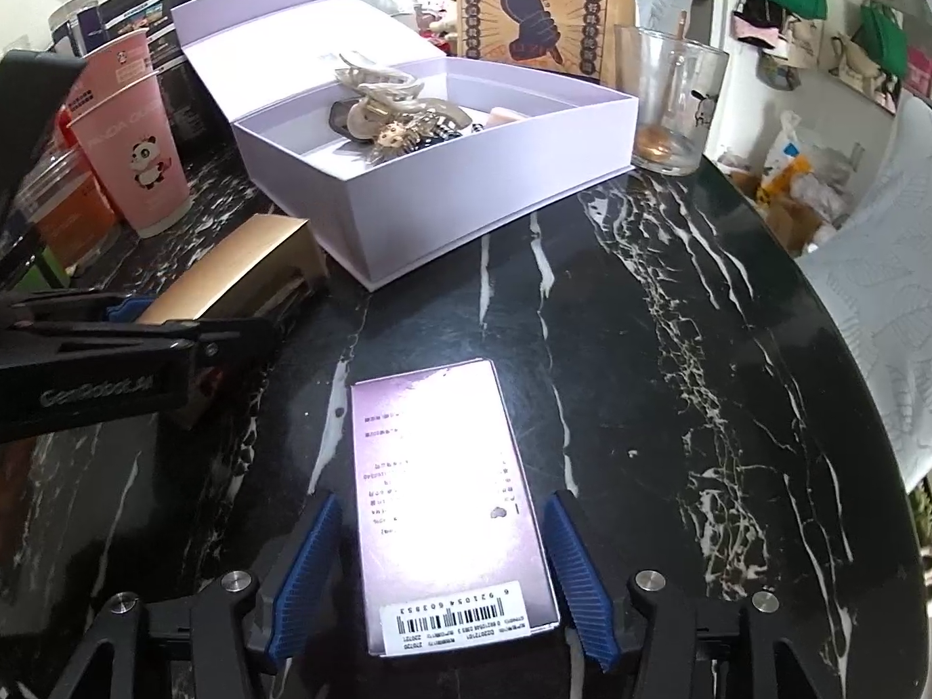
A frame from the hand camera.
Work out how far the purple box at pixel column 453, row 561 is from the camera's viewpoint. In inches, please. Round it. It's about 4 inches away.
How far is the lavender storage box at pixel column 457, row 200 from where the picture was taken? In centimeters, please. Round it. Roughly 19 centimeters.
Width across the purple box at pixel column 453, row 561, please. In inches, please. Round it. 2 inches or so.
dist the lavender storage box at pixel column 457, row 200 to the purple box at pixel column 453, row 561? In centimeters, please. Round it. Approximately 16 centimeters.
